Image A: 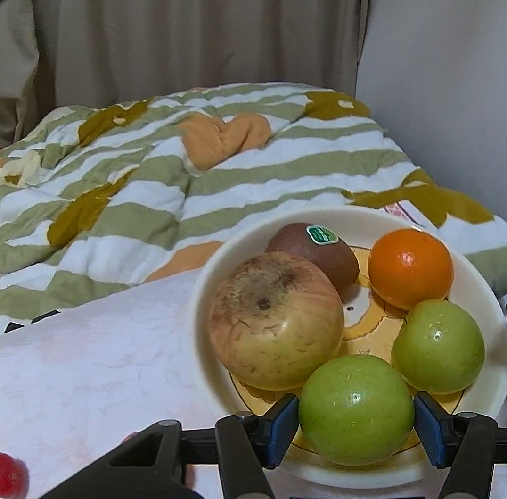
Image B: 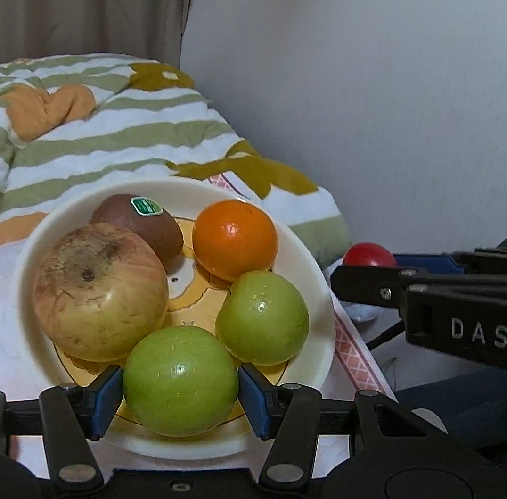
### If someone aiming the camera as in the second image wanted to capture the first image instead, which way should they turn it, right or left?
left

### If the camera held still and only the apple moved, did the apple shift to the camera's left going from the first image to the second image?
yes

